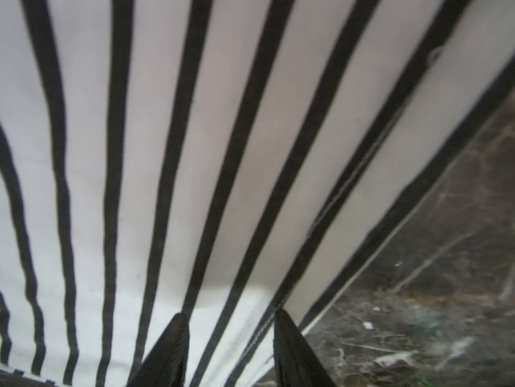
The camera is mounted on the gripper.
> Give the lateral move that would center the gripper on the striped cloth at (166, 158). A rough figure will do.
That's 22 millimeters left.
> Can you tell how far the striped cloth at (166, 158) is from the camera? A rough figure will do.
Somewhere near 74 millimeters.
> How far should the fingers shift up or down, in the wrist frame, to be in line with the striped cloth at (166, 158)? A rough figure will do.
You need 66 millimeters up.
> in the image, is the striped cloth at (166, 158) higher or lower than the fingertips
The striped cloth at (166, 158) is higher in the image.
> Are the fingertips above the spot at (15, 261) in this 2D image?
No.
